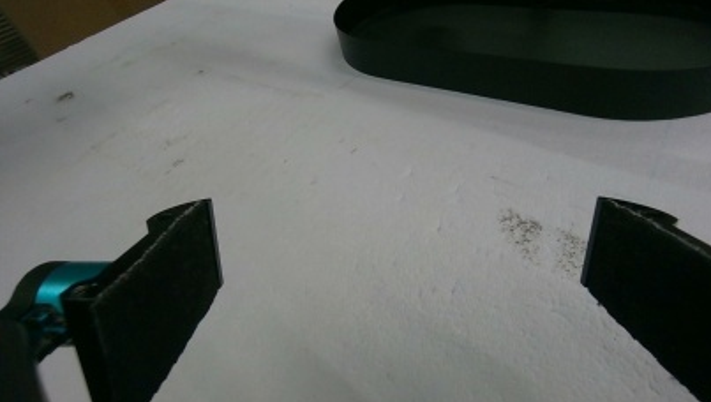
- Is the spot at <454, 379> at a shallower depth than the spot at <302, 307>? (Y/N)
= Y
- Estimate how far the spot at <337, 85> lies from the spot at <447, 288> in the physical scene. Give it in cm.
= 19.2
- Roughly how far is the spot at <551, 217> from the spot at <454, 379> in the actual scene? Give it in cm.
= 8.6
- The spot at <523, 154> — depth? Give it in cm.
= 20.3
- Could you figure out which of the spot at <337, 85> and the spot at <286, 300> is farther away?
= spot at <337, 85>
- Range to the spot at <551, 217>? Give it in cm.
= 17.2
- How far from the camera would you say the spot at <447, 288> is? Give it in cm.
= 15.9
